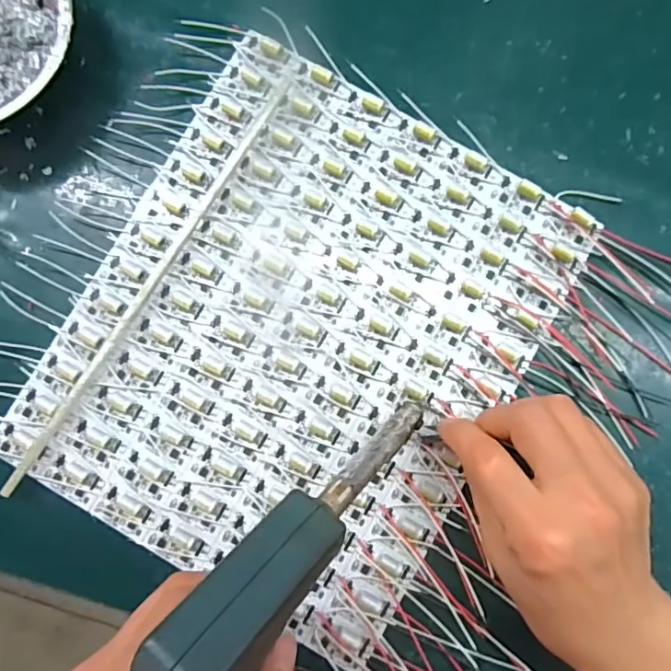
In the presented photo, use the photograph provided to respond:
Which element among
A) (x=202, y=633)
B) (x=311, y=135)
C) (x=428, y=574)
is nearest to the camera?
(x=202, y=633)

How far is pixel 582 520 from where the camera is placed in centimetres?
21.5

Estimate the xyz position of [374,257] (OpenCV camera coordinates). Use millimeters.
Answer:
(22, -45, 313)

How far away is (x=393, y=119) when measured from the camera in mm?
324

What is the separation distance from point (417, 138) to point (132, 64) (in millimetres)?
177

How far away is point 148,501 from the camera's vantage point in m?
0.297

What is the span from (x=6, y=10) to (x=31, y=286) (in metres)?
0.166

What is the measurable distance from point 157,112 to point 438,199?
0.574 feet

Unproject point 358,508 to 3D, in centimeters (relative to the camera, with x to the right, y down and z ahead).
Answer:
(1.3, 9.6, 29.6)

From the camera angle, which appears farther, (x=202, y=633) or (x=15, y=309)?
(x=15, y=309)

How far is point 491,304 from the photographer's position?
31.1 cm

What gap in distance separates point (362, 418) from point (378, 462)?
0.209ft

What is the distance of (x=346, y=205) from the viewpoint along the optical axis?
0.317 m

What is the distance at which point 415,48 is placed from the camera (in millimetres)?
329

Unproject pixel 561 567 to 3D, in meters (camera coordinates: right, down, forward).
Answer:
(0.089, 0.092, 0.211)

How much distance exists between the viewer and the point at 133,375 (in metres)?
0.306

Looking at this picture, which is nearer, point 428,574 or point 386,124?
point 428,574

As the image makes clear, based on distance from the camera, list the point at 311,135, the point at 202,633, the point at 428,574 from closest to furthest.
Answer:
the point at 202,633
the point at 428,574
the point at 311,135

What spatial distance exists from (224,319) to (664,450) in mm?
260

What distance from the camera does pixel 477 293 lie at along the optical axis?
305mm

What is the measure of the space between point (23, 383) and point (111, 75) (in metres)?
0.189

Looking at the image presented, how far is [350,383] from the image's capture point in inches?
11.98

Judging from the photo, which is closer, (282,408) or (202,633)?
(202,633)
